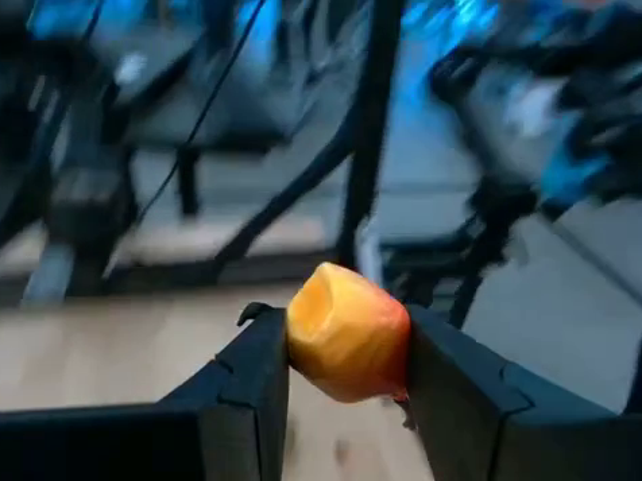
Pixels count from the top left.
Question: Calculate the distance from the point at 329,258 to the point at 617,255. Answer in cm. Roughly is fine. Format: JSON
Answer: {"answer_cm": 231}

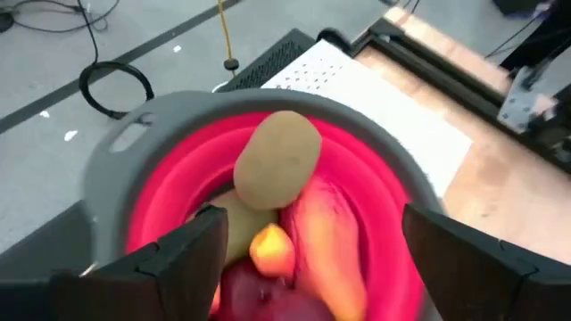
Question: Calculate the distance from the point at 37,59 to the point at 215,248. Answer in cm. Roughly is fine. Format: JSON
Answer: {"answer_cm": 196}

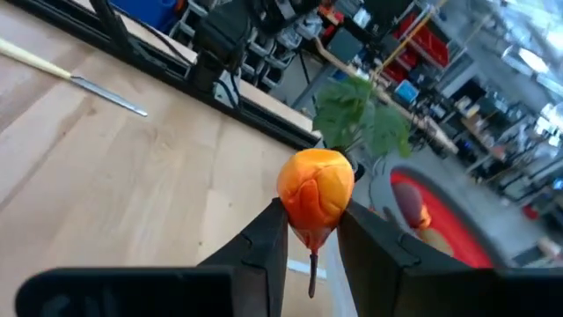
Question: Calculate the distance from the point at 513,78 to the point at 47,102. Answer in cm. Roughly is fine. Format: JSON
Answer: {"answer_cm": 617}

